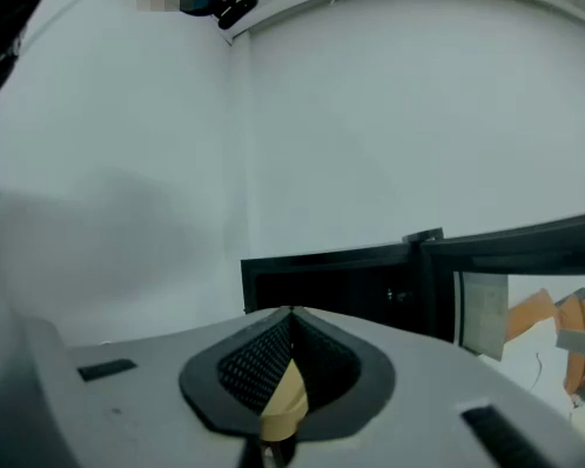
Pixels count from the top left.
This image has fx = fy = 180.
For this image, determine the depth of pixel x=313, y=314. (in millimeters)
I'd say 99 mm.
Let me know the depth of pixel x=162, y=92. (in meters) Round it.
That's 0.49 m.
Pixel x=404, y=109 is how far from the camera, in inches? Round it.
21 in, roughly.
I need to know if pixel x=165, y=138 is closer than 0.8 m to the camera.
yep
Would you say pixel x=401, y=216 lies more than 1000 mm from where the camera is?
nope
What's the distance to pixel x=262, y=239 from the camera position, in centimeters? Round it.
Somewhere near 72 cm.
